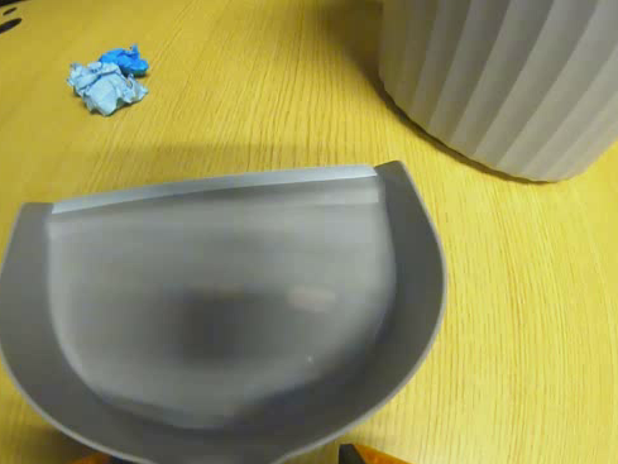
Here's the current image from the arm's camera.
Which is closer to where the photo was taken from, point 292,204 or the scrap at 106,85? point 292,204
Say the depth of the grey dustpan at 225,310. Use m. roughly 0.177 meters
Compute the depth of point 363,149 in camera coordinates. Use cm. roughly 25.4 centimeters
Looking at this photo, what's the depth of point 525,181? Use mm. roughly 256 millimeters
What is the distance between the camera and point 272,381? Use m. roughly 0.163 meters
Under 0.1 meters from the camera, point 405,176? no
